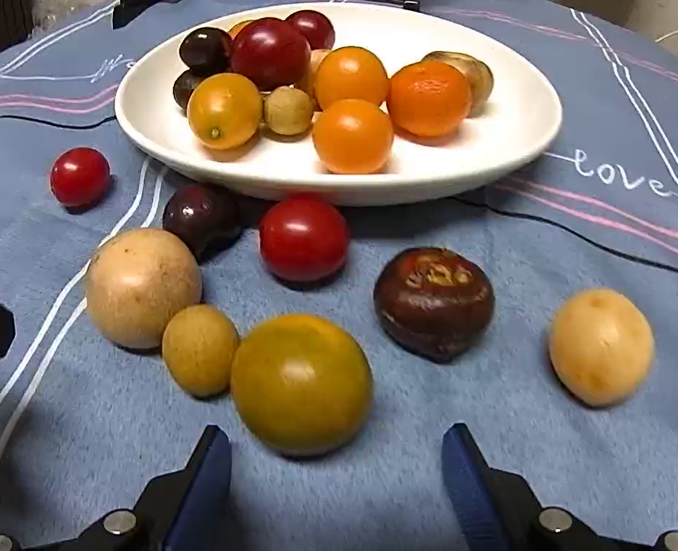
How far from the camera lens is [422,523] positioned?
11.0 centimetres

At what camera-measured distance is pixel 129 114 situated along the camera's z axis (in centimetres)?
20.1

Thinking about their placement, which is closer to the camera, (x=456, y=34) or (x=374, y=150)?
(x=374, y=150)

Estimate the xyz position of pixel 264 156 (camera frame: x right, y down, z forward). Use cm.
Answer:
(-3.7, -5.9, 21.3)

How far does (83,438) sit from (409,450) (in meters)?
0.106

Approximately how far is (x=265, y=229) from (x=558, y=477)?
131 millimetres

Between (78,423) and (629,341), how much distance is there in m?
0.183

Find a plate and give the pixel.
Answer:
[519, 138]

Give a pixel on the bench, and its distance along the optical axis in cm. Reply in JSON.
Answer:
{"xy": [671, 464], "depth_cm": 11.6}

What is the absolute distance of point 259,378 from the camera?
10.9 cm

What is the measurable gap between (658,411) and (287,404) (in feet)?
0.449

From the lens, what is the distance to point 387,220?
0.190 m

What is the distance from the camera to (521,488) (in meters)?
0.083

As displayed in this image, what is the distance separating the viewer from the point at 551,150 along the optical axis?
23.9cm

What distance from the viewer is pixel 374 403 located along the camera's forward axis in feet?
0.446

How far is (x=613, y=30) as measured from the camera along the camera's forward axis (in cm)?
45.6

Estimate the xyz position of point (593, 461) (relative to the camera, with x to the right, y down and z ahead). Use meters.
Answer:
(0.085, 0.059, 0.120)

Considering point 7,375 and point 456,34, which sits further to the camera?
point 456,34

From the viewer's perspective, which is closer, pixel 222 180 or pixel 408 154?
pixel 222 180
